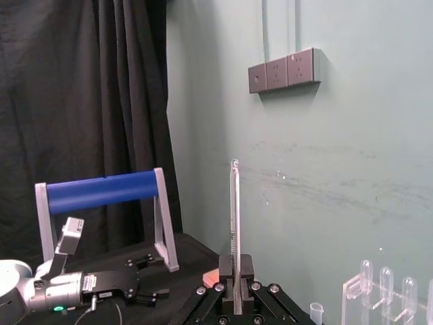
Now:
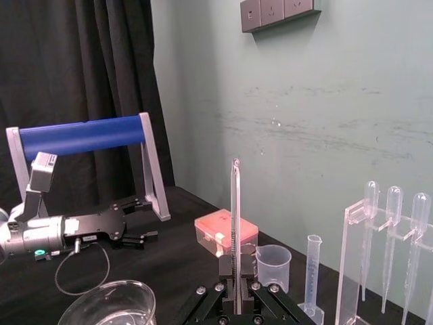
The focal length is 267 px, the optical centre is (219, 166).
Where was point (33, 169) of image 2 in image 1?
[64, 235]
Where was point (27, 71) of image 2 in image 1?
[51, 120]
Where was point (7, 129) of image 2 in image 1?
[36, 185]
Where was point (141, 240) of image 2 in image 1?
[153, 298]
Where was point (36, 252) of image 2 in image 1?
[55, 309]
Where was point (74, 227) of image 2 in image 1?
[92, 283]
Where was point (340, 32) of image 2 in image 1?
[338, 101]
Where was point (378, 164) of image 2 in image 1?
[379, 223]
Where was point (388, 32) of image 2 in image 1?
[381, 106]
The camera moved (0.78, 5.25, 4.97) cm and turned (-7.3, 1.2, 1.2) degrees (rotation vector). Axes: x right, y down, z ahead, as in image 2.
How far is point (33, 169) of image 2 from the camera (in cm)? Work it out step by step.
Match in image 1: (64, 235)
Lens distortion: small
With the camera's turn undone = (64, 235) rotated by (7.3, -1.2, -1.2) degrees = (62, 204)
Shift in y = 204 - 169 = 35 px
Pixels from centre = 204 - 166 = 38 px
Depth = (focal length * move down - pixels from centre * move ahead) / shift = (267 * 5.25 - 38 * 4.97) / 35 = (1401.75 - 188.86) / 35 = 1212.89 / 35 = 34.7 cm
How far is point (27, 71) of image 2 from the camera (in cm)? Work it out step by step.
Match in image 1: (51, 120)
Lens distortion: small
With the camera's turn undone = (51, 120) rotated by (7.3, -1.2, -1.2) degrees = (36, 87)
Shift in y = 87 - 71 = 16 px
Pixels from centre = 87 - 166 = -79 px
Depth = (focal length * move down - pixels from centre * move ahead) / shift = (267 * 5.25 - (-79) * 4.97) / 16 = (1401.75 - (-392.63)) / 16 = 1794.38 / 16 = 112.1 cm
